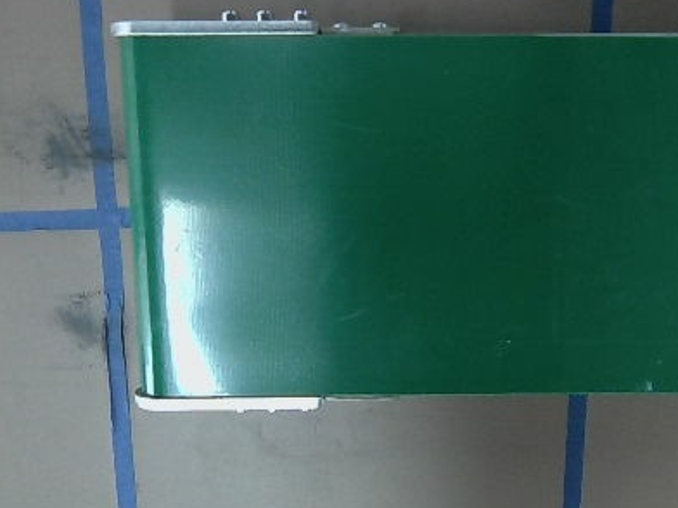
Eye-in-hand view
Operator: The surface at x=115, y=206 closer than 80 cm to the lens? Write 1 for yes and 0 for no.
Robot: 1
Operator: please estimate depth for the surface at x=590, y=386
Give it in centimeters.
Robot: 34.8 cm
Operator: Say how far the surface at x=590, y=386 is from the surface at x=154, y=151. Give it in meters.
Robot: 0.212 m
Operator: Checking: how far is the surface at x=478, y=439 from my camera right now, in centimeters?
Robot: 42.1 cm
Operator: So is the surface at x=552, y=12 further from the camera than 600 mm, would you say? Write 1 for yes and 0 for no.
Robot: 0
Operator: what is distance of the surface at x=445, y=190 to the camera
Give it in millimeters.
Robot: 336 mm
